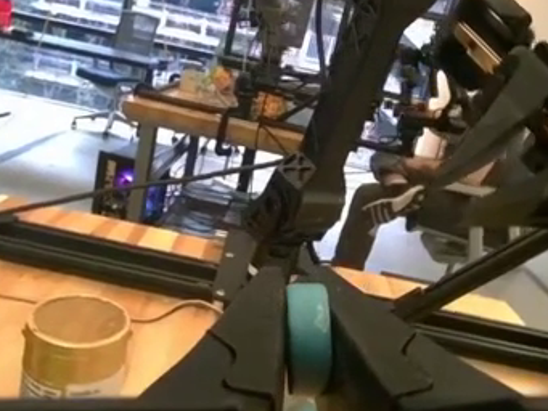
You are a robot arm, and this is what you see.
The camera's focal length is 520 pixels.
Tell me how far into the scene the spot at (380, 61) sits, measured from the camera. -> around 48.0 cm
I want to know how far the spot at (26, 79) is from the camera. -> around 416.9 cm
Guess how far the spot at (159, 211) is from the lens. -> around 245.2 cm
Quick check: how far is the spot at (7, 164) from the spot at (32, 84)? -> around 121.4 cm
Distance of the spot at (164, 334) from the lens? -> around 50.9 cm
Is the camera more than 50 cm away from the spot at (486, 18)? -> no
